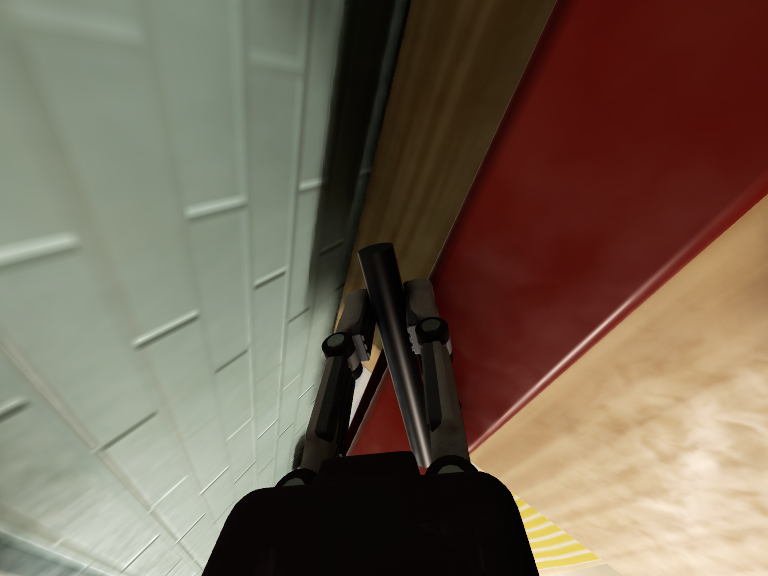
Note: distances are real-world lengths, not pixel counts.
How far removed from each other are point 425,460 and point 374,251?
12.4cm

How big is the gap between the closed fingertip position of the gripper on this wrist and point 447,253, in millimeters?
41

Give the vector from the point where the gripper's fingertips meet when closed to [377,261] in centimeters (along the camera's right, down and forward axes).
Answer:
(-0.5, -2.4, -1.0)

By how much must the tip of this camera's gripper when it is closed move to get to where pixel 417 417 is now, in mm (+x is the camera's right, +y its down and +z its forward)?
(15, 55, 22)

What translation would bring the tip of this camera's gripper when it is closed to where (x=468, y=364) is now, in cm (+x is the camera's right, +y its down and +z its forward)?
(4.4, 3.0, 3.0)

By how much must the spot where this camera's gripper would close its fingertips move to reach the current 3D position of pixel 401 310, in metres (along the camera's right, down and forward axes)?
(0.005, -0.003, 0.001)

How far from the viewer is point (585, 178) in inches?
3.85

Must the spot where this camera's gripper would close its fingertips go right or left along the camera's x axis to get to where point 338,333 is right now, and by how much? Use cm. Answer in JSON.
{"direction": "left", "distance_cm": 2.0}

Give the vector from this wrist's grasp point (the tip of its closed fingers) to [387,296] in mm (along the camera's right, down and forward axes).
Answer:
(-1, -9, -4)

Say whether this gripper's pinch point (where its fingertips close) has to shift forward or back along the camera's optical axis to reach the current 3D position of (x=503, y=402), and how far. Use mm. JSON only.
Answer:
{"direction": "forward", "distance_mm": 29}

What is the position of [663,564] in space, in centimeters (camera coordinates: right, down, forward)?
(35.7, 35.3, 36.7)

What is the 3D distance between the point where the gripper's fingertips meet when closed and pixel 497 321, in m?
0.053

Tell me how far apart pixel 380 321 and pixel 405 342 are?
1.6cm

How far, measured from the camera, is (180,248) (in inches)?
10.53

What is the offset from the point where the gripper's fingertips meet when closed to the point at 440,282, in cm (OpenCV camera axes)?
(2.6, -1.6, 1.7)

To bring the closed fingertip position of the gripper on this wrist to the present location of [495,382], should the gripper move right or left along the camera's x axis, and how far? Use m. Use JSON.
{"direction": "right", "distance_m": 0.058}

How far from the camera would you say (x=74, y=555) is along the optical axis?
1.192 ft

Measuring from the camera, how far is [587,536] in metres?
0.415

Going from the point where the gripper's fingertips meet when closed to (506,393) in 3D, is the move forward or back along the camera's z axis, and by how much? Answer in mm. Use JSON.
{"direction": "forward", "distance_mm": 25}
